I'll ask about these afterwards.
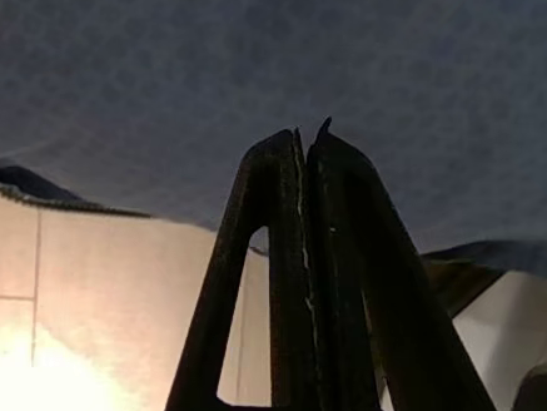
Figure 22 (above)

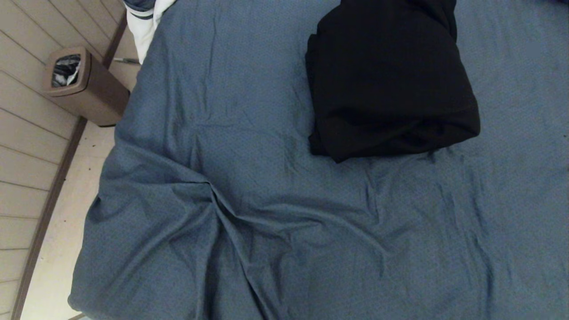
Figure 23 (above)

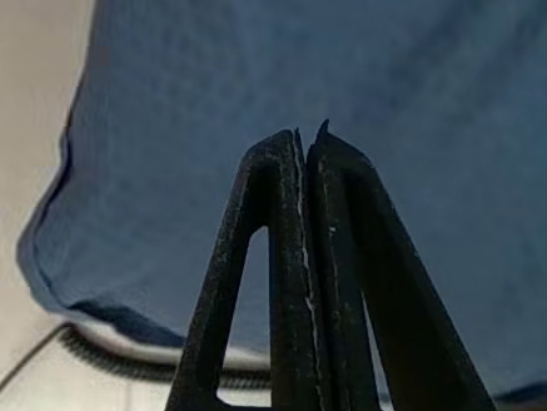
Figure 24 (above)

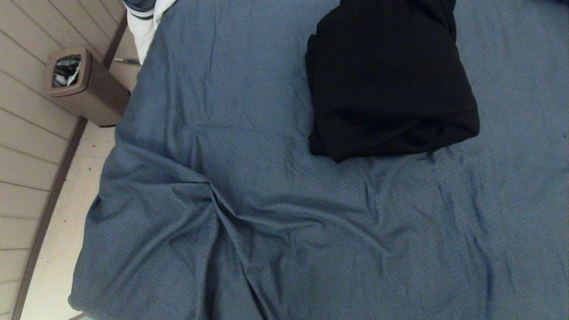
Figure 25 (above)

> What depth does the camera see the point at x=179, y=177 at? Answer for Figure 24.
28.3 cm
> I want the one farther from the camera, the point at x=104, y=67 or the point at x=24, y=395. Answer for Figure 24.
the point at x=24, y=395
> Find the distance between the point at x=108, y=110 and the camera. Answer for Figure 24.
29.1 cm
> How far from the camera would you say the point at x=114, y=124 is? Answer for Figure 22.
25.5 cm
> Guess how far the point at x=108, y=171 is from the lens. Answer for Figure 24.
29.6 cm
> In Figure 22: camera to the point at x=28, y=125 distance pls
26.8 cm
